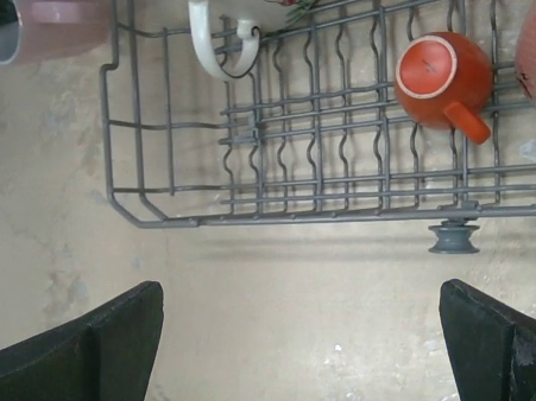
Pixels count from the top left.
Q1. Which half of the photo, left or right, would you crop off to get rid of the orange cup at [439, 75]?
A1. right

Q2. If the robot turned its wrist camera as little as possible so that the orange cup at [439, 75] ended up dead centre, would it turn right or left?
A2. right

